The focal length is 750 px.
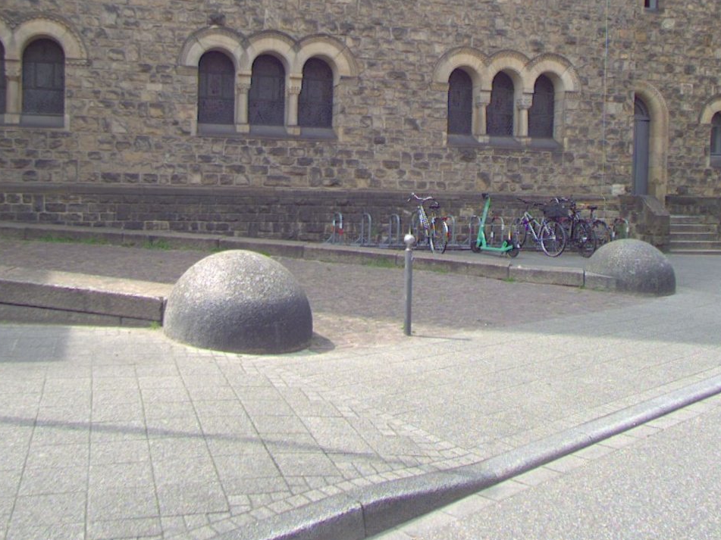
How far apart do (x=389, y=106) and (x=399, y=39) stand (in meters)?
1.35

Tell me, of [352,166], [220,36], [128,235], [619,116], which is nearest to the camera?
[128,235]

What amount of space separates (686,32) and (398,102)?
27.7ft

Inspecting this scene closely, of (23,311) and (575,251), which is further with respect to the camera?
(575,251)

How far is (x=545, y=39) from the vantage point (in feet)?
53.8

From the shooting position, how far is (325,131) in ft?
49.8

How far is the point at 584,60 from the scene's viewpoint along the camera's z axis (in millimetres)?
16793

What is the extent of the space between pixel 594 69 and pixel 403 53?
182 inches

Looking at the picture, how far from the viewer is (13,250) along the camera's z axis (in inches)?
394

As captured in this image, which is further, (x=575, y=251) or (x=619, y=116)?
(x=619, y=116)

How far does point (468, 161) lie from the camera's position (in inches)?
635

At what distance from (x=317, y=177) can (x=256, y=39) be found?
290cm

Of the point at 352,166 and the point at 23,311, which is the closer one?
the point at 23,311

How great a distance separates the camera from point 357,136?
1521 centimetres

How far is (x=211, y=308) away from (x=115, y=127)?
8819 mm

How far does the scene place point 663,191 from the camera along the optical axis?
1914 cm

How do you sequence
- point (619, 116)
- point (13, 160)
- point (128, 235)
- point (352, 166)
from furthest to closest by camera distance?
1. point (619, 116)
2. point (352, 166)
3. point (13, 160)
4. point (128, 235)

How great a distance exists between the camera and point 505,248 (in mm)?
14556

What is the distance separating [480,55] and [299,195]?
4941mm

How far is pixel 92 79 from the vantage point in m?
13.3

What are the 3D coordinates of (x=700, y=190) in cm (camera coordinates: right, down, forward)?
(854, -196, 1948)

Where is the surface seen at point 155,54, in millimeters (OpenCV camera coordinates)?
(-3875, -3901, 13699)

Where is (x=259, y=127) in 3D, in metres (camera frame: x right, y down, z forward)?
(-2.01, -2.72, 14.69)
